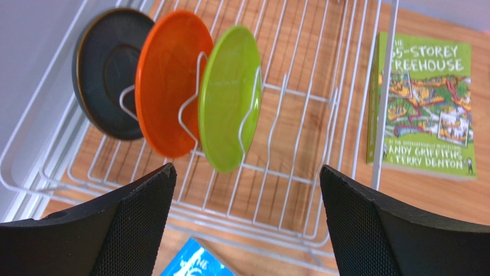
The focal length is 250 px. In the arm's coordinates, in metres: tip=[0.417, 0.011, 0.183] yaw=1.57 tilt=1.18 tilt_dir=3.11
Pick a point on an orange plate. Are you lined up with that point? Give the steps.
Orange plate: at (179, 38)
Spot straight below the gripper: (240, 195)
Gap right in the picture ≈ -0.064 m
Gap up in the picture ≈ 0.136 m
Picture right, in the arm's axes = (cos(yaw), sin(yaw)) = (cos(1.57), sin(1.57)) = (0.001, 1.000)
Picture up, in the arm's axes = (-sin(yaw), cos(yaw)) = (-1.000, 0.001)
Move = gap right × picture right + gap up × picture up = -0.064 × (0.001, 1.000) + 0.136 × (-1.000, 0.001) = (-0.136, -0.064) m
New position = tip + move = (0.417, 0.011) + (-0.136, -0.064) = (0.281, -0.053) m
Distance to move = √((-0.136)² + (-0.064)²) = 0.150 m
Lined up (within 0.02 m)? 0.150 ≥ 0.02, so no
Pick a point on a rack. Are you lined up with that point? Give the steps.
Rack: at (266, 219)
Spot straight below the gripper: (240, 195)
Gap right in the picture ≈ 0.032 m
Gap up in the picture ≈ -0.028 m
Picture right, in the arm's axes = (cos(yaw), sin(yaw)) = (cos(1.57), sin(1.57)) = (0.001, 1.000)
Picture up, in the arm's axes = (-sin(yaw), cos(yaw)) = (-1.000, 0.001)
Move = gap right × picture right + gap up × picture up = 0.032 × (0.001, 1.000) + (-0.028) × (-1.000, 0.001) = (0.028, 0.032) m
New position = tip + move = (0.417, 0.011) + (0.028, 0.032) = (0.445, 0.043) m
Distance to move = √(0.028² + 0.032²) = 0.043 m
Lined up (within 0.02 m)? 0.043 ≥ 0.02, so no
